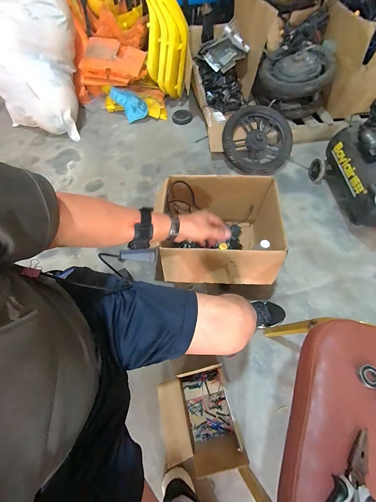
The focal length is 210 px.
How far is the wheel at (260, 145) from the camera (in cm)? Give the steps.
Opposite edges: (221, 140), (293, 140)
Actual size ~ 40.4 cm
Size in pixels = 293 - 221 = 72 px
Distance = focal length * actual size / size in pixels = 210 * 40.4 / 72 = 117.8 cm
